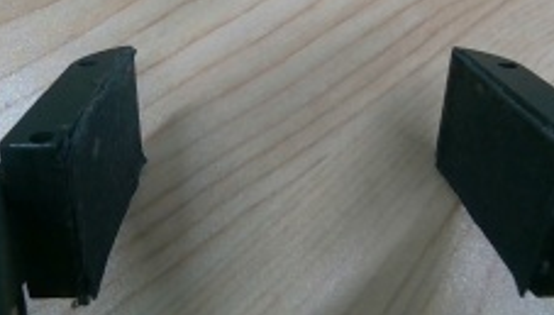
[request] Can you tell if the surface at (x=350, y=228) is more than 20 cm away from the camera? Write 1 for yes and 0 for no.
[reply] 0
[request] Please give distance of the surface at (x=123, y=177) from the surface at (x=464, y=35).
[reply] 8.2 cm
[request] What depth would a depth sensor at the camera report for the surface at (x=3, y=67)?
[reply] 11.1 cm
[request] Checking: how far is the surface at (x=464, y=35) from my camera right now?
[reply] 12.0 cm
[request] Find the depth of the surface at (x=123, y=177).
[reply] 8.7 cm
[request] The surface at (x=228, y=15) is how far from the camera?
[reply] 11.8 cm
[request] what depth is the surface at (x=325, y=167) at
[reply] 10.7 cm
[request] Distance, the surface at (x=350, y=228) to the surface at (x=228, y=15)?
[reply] 5.4 cm
